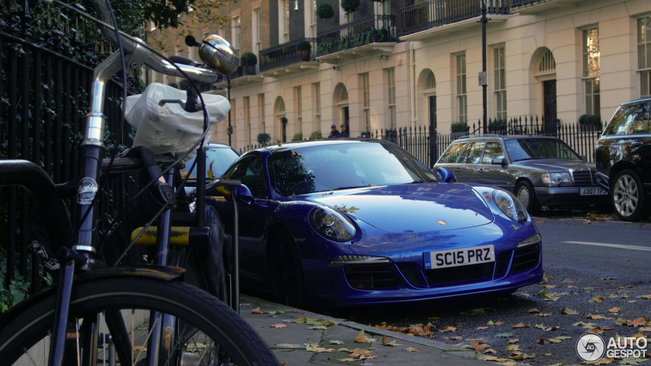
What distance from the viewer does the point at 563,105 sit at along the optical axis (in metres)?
22.9

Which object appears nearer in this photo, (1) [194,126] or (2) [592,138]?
(1) [194,126]

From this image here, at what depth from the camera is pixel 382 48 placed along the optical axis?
30844 millimetres

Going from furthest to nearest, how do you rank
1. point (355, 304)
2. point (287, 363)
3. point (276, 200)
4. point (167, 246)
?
point (276, 200), point (355, 304), point (287, 363), point (167, 246)

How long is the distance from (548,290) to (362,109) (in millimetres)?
27033

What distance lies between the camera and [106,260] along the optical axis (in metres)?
2.73

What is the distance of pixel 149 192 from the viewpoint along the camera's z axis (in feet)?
8.48

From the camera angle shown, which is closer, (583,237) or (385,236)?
(385,236)

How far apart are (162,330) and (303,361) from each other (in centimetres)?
223

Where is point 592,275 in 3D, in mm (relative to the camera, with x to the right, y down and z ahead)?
(2596, 898, 7535)

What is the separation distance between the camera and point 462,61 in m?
27.6

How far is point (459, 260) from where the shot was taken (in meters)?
5.79

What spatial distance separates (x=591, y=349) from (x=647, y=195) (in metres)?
8.78

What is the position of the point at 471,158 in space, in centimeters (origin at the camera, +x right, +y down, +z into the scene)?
(328, -54, 1742)

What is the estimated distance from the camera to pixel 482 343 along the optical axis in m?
5.00

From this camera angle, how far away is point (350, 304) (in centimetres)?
573

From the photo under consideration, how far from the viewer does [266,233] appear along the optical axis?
6.59 metres

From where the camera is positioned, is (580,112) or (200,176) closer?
(200,176)

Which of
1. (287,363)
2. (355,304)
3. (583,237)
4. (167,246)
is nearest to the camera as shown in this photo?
(167,246)

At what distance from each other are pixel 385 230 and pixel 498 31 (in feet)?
68.9

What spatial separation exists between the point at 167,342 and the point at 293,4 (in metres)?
38.4

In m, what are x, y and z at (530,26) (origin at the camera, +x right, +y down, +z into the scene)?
(6.39, -4.87, 24.09)

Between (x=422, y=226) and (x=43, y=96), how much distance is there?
298 centimetres
